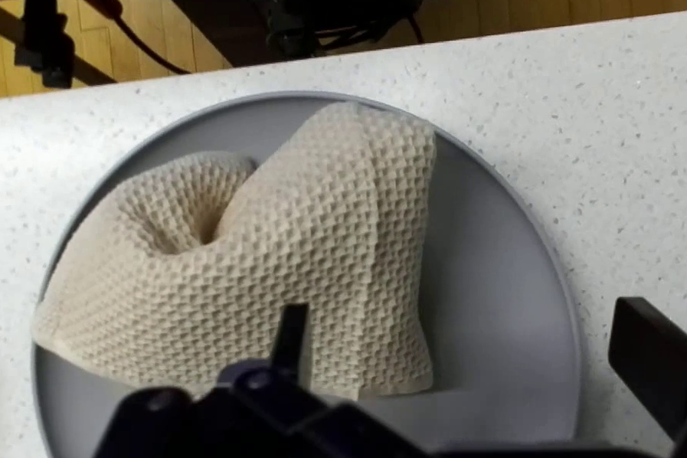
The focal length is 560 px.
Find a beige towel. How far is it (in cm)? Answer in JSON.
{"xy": [264, 232], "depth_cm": 21.9}
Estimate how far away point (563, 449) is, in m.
0.098
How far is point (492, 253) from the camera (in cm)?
27.5
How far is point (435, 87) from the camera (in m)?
0.287
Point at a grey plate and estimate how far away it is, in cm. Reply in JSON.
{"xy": [495, 309], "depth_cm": 27.6}
